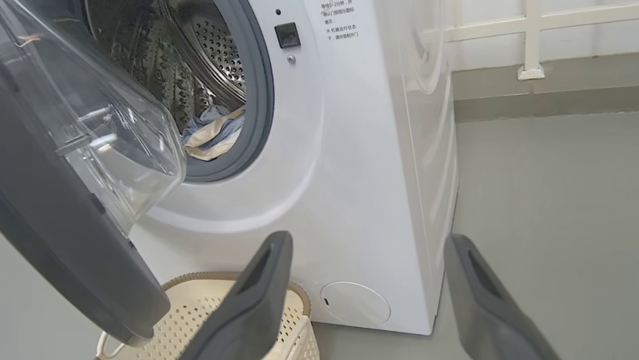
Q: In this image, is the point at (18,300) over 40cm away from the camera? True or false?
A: True.
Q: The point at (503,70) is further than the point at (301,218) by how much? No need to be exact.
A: ~60cm.
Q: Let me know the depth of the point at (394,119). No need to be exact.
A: ~36cm.
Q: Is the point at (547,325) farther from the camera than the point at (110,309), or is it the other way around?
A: The point at (547,325).
